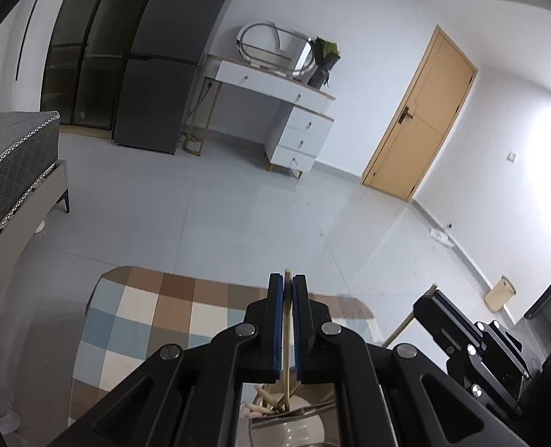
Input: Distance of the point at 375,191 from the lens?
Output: 2.60m
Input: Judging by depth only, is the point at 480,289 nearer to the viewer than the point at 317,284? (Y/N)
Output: N
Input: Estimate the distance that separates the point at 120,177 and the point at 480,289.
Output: 3.08m
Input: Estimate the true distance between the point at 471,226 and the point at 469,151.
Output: 0.91m
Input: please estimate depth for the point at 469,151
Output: 2.08m
